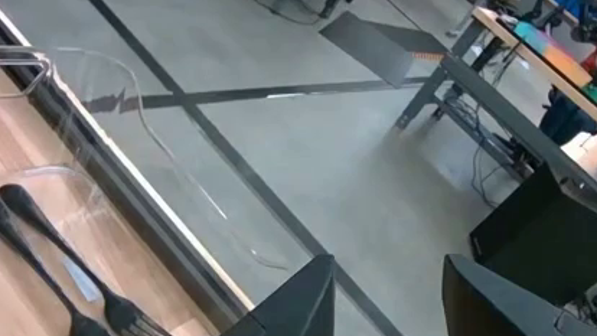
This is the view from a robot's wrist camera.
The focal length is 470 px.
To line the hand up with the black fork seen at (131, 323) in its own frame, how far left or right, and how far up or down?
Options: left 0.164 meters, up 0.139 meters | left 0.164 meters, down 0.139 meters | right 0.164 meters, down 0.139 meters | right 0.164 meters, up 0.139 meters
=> left 0.164 meters, down 0.139 meters
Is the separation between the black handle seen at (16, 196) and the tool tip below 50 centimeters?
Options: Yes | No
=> Yes
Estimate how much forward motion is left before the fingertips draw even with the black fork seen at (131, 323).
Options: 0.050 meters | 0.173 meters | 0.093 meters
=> 0.173 meters
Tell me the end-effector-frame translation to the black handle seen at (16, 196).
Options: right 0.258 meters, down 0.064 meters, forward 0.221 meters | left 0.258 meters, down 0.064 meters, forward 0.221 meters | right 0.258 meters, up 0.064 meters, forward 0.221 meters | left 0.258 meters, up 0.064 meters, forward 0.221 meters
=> left 0.258 meters, down 0.064 meters, forward 0.221 meters
